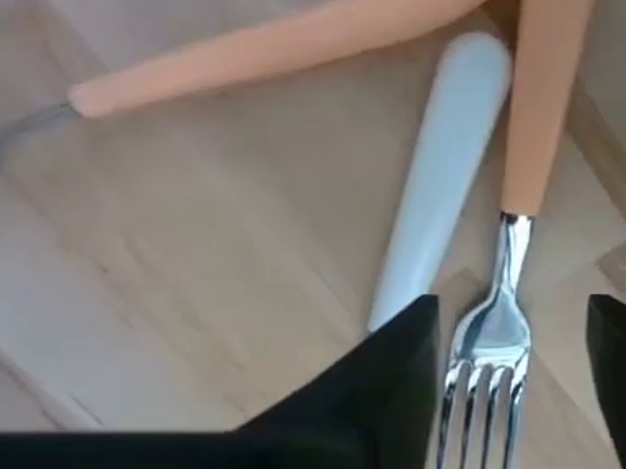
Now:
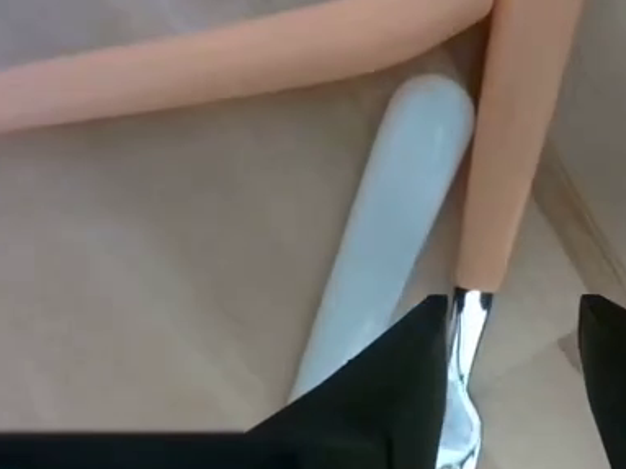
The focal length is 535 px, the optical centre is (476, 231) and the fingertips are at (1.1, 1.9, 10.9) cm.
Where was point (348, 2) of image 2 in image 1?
out of view
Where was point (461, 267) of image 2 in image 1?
[505, 199]
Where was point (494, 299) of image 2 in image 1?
[536, 221]
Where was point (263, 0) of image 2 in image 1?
out of view
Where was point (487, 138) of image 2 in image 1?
[521, 92]
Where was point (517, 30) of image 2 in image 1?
out of view
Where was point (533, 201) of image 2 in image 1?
[569, 140]
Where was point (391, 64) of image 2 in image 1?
[434, 28]
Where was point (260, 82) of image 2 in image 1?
[322, 54]
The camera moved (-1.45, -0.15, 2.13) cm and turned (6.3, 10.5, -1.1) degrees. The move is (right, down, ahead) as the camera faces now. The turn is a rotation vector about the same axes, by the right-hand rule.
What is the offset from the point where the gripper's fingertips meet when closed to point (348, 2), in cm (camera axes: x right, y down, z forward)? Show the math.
In image 1: out of view, so can't triangulate
Depth by eye ≈ 10.0 cm
Right of the camera = (x − centre x) × depth ÷ focal length = (348 − 476) × 10.0 ÷ 535 = -2.4 cm
Down from the camera = (y − centre y) × depth ÷ focal length = (2 − 231) × 10.0 ÷ 535 = -4.3 cm
Offset = (right, down, depth) − fingertips = (-2.4, -4.3, 10.0) − (1.1, 1.9, 10.9) = (-3.5, -6.2, -0.9) cm
Would the fingertips close on that exact spot? no
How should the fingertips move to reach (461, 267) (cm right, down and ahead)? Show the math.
In image 1: (505, 199)
Lens distortion: small
Corrected for the turn = (505, 199) rotated by (-6.3, -10.5, 1.1) degrees = (407, 258)
Parallax in x = 407 − 461 = -54 px
Pixels from centre = 407 − 476 = -69 px
Depth = (focal length × move right − pixels from centre × move ahead) ÷ parallax = (535 × (-1.45) − (-69) × 2.13) ÷ (-54) = (-775.75 − (-146.97)) ÷ (-54) = -628.78 ÷ (-54) = 11.6 cm
Right of the camera = (x − centre x) × depth ÷ focal length = (461 − 476) × 11.6 ÷ 535 = -0.3 cm
Down from the camera = (y − centre y) × depth ÷ focal length = (267 − 231) × 11.6 ÷ 535 = 0.8 cm
Offset = (right, down, depth) − fingertips = (-0.3, 0.8, 11.6) − (1.1, 1.9, 10.9) = (-1.4, -1.1, 0.7) cm
Would the fingertips close on that exact spot? maybe
